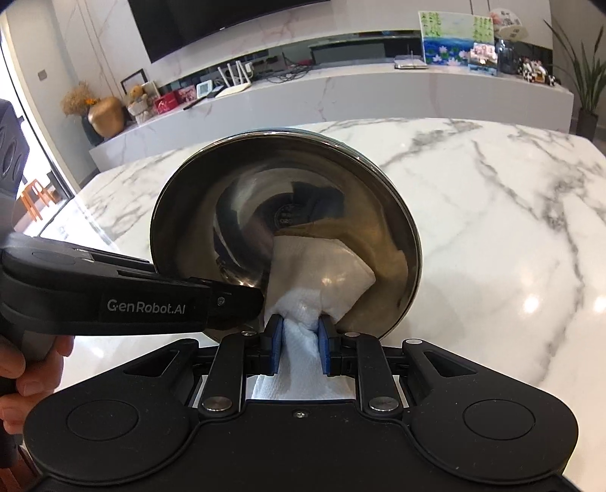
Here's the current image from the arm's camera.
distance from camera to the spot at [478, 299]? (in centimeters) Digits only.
16.3
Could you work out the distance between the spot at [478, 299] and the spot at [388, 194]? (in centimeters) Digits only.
12.0
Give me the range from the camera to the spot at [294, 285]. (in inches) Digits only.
5.5
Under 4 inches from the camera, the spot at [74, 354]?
No
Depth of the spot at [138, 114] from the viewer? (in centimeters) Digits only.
166.7
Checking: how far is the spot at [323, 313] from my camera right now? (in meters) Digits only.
0.137
